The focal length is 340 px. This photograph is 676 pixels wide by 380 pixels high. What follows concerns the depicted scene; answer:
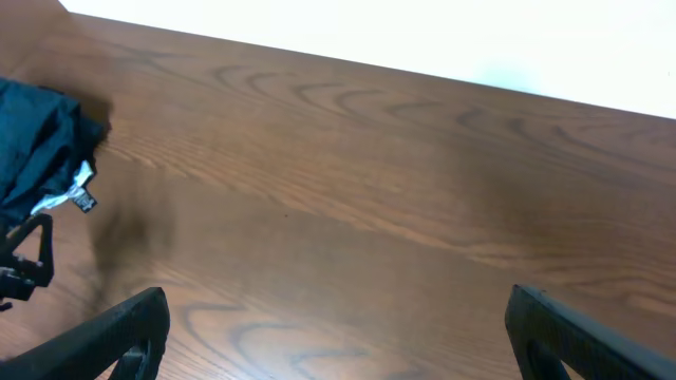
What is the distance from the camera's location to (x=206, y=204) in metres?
0.626

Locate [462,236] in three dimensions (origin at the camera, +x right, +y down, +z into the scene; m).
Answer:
(0.206, 0.079, 0.555)

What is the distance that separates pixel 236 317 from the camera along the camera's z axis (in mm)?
537

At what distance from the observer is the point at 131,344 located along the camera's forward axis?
0.081 m

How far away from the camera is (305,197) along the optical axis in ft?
2.010

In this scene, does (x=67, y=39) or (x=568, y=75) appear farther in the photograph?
(x=67, y=39)

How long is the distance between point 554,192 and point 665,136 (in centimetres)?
23.1

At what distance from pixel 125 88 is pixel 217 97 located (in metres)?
0.229

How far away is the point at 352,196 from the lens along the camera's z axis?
1.984ft

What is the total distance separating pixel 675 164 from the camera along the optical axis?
56.8 cm

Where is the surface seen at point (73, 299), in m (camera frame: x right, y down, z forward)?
(-0.443, 0.188, 0.576)

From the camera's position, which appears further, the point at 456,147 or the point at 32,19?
the point at 32,19

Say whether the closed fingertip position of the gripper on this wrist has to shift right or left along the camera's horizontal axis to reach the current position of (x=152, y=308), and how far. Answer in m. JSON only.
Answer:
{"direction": "left", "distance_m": 0.048}

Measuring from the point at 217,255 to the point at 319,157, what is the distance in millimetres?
251

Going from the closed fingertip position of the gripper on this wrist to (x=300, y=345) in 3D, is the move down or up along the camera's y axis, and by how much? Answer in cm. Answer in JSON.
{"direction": "down", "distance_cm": 20.1}

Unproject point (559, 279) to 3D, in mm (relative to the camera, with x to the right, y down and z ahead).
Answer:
(339, 137, 512)

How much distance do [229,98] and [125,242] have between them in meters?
0.346

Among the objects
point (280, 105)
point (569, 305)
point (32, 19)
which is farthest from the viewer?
point (32, 19)

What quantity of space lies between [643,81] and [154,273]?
880 millimetres

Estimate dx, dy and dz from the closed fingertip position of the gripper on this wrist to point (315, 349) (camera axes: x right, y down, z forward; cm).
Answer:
(-2.9, 20.5, 41.1)

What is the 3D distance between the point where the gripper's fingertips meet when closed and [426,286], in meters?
0.470

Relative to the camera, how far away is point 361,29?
2.155 feet

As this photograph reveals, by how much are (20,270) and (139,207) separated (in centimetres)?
25.7

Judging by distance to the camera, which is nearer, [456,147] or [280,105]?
[456,147]

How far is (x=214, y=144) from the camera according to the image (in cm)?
68.2

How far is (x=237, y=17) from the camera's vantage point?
0.737m

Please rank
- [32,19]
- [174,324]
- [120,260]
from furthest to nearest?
[32,19], [120,260], [174,324]
